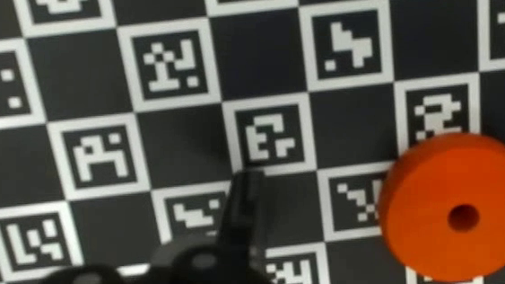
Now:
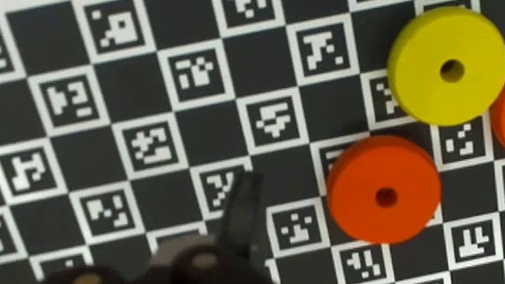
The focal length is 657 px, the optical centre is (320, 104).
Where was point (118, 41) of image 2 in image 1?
out of view
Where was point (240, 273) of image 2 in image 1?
on the gripper
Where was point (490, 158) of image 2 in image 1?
out of view
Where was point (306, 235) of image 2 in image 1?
out of view
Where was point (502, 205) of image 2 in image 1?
out of view
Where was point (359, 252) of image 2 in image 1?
out of view
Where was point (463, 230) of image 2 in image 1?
out of view
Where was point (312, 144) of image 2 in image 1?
out of view
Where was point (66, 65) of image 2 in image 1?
out of view
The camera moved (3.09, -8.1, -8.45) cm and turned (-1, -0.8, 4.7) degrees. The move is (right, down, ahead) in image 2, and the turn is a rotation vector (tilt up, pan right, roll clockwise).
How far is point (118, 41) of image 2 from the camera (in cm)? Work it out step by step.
In image 1: out of view, so can't triangulate
Estimated depth ≈ 19.8 cm
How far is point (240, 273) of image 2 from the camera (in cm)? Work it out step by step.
In image 1: it moves with the camera, so can't triangulate
Estimated depth ≈ 11.1 cm
